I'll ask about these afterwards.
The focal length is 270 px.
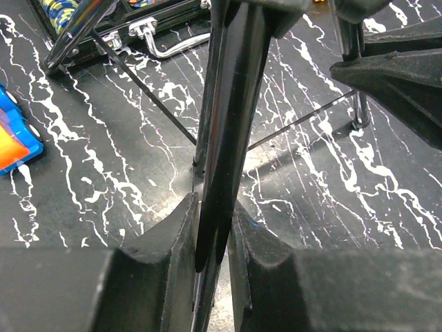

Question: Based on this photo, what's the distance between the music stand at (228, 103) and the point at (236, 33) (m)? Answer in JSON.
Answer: {"answer_m": 0.019}

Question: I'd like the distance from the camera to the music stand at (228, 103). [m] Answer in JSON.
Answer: {"answer_m": 0.080}

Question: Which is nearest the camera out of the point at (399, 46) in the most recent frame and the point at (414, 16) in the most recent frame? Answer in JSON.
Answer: {"answer": "point at (399, 46) in the most recent frame"}

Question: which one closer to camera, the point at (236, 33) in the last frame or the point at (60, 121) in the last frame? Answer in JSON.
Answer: {"answer": "point at (236, 33) in the last frame"}

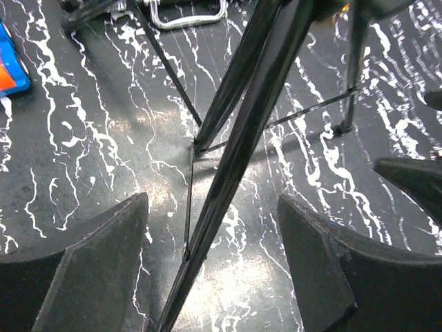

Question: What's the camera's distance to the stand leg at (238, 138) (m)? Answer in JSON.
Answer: {"answer_m": 0.119}

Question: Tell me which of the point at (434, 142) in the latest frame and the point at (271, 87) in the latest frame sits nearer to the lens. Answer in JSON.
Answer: {"answer": "point at (271, 87) in the latest frame"}

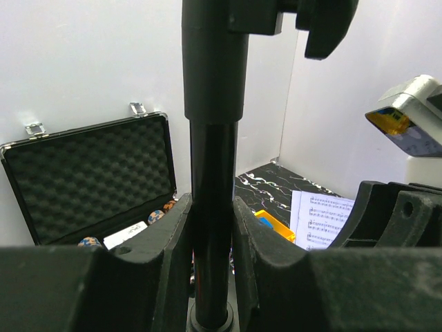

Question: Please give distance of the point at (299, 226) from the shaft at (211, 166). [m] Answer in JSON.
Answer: {"answer_m": 0.567}

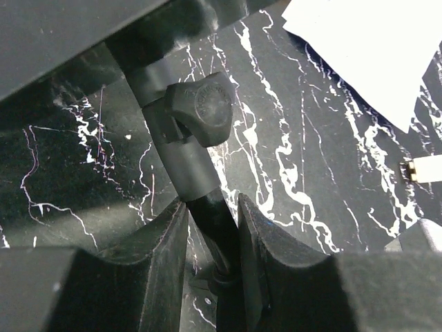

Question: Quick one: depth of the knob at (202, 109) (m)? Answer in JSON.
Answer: {"answer_m": 0.097}

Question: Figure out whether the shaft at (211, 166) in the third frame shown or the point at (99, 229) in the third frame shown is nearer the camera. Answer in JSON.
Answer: {"answer": "shaft at (211, 166) in the third frame shown"}

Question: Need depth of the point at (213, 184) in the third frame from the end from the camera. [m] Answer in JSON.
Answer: {"answer_m": 0.139}

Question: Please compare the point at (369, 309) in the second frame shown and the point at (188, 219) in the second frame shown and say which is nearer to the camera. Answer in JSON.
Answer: {"answer": "point at (369, 309) in the second frame shown"}

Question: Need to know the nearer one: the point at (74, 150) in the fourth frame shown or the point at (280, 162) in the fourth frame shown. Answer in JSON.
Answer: {"answer": "point at (74, 150) in the fourth frame shown"}

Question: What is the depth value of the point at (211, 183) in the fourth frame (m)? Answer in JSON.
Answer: {"answer_m": 0.119}

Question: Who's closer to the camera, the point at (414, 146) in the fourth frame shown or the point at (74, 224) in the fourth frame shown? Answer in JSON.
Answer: {"answer": "point at (74, 224) in the fourth frame shown"}

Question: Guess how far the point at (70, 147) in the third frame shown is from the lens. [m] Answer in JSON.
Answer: {"answer_m": 0.479}

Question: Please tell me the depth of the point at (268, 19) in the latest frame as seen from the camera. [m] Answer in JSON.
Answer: {"answer_m": 0.314}

